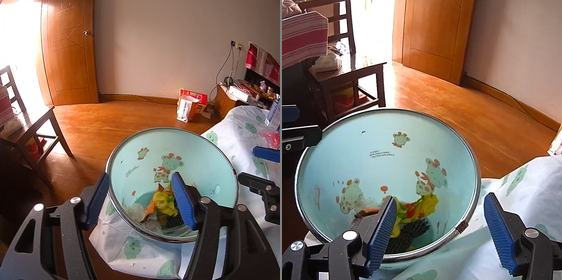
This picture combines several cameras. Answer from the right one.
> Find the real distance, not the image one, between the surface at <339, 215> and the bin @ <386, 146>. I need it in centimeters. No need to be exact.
15 centimeters or so.
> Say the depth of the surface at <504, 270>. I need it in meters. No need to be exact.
The surface at <504, 270> sits about 0.11 meters away.
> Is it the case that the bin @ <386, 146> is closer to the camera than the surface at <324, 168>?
no
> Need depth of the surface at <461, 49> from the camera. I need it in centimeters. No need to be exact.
Somewhere near 157 centimeters.
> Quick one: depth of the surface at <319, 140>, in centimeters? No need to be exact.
Approximately 16 centimeters.
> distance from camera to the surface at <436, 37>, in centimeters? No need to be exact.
Close to 167 centimeters.
